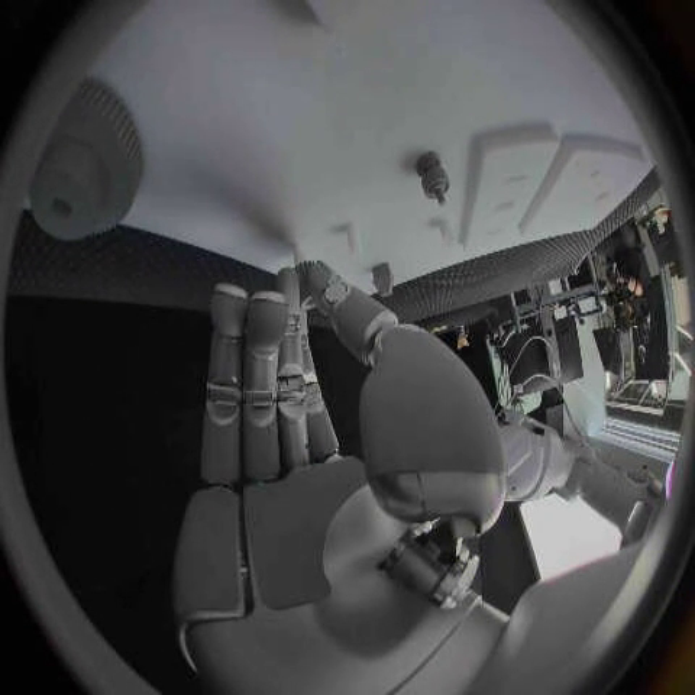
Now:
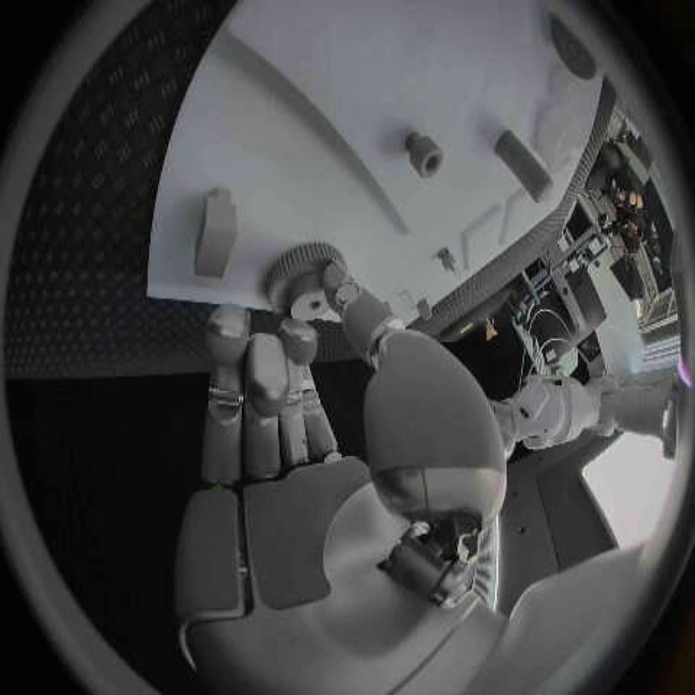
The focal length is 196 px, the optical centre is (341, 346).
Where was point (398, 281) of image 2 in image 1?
[325, 196]
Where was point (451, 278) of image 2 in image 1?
[434, 246]
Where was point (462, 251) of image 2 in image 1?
[464, 193]
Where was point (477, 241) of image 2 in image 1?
[495, 181]
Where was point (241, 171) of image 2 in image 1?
out of view
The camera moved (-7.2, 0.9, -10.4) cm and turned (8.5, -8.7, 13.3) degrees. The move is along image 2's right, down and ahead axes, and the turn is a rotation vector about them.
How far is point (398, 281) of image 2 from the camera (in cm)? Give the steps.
In image 1: (325, 196)
Lens distortion: too large to triangulate
Estimated depth ≈ 21.2 cm
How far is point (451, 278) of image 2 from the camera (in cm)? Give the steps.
In image 1: (434, 246)
Lens distortion: too large to triangulate
Estimated depth ≈ 27.2 cm
